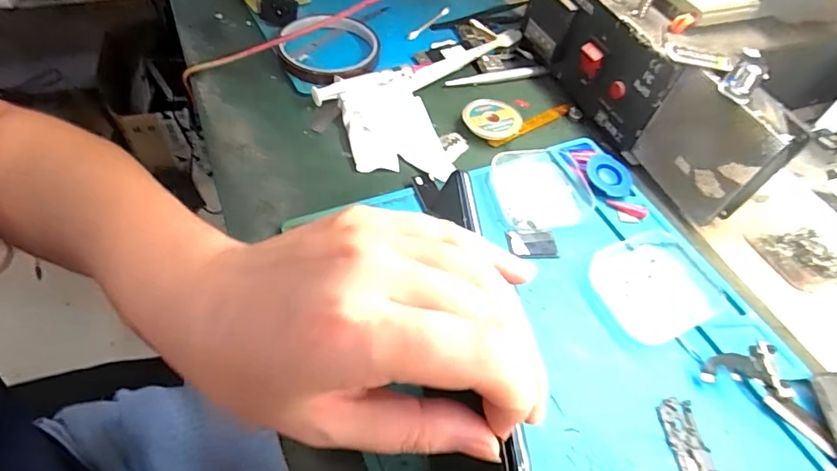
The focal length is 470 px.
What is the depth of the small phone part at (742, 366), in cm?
26.8
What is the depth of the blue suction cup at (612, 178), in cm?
34.3
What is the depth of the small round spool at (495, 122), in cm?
37.4
